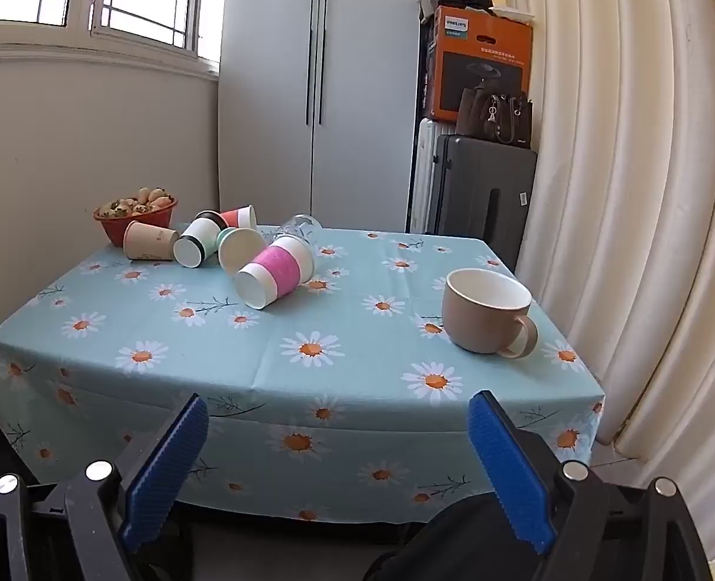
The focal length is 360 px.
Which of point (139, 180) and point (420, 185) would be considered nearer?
point (139, 180)

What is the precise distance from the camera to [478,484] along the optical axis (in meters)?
0.370

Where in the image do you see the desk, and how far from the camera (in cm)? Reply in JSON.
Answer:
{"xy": [281, 358], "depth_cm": 35.6}

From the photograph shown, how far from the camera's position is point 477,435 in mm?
105

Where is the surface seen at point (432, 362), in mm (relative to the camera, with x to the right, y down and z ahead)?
(78, 75, 368)

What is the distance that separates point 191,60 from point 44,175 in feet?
3.237

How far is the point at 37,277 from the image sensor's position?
2.104ft

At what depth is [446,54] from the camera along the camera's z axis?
1.260 m

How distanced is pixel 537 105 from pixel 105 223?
154.3cm

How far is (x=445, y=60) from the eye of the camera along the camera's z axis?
127.6 cm

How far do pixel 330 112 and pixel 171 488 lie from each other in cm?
181.3

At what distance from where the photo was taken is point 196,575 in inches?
16.81

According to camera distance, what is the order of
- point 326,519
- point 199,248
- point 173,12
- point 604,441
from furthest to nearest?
point 173,12
point 604,441
point 199,248
point 326,519

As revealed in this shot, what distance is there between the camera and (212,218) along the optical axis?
1.875 feet

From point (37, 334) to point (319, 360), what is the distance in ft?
1.230

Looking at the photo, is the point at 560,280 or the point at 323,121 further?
the point at 323,121

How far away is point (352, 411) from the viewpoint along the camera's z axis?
31.5 cm

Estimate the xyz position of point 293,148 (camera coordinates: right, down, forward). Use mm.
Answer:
(-313, -715, 1714)
